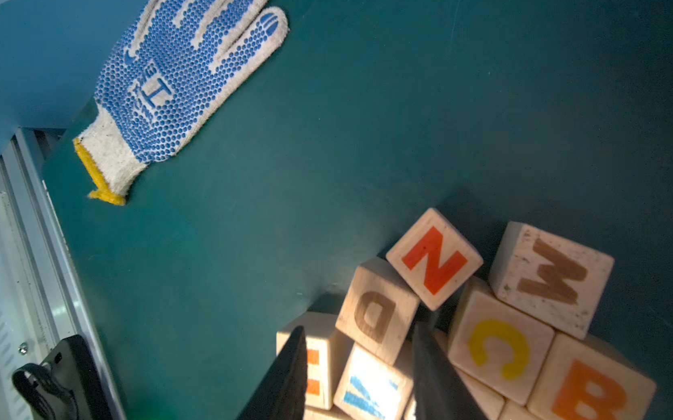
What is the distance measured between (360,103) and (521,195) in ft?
0.323

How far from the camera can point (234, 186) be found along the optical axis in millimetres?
195

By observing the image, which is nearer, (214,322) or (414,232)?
(414,232)

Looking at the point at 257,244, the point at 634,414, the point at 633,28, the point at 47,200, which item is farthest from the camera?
the point at 47,200

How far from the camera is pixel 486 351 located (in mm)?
106

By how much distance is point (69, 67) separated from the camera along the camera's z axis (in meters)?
0.282

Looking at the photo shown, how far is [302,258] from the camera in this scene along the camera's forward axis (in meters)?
0.172

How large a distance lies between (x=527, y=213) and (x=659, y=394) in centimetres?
8.1

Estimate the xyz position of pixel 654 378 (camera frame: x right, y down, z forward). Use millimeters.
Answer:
(130, 64, 107)

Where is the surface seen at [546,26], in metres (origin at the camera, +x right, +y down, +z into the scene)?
(0.105, -0.085, 0.125)

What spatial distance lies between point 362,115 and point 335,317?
110mm

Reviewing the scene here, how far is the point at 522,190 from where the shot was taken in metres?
0.128

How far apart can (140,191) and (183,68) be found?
9.9cm

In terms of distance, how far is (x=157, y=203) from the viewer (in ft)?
0.735

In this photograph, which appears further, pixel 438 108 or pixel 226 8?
pixel 226 8

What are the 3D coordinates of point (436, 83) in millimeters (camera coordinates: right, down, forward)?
(56, -66, 145)

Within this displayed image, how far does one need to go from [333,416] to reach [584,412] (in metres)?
0.097

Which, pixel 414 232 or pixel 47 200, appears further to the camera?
pixel 47 200

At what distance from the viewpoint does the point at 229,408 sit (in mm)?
189

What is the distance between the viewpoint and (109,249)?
24.2 centimetres

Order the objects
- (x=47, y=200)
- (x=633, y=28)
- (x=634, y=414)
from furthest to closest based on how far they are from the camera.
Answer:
(x=47, y=200), (x=633, y=28), (x=634, y=414)

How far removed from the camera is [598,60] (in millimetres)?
117

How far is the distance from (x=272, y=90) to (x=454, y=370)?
17.9 cm
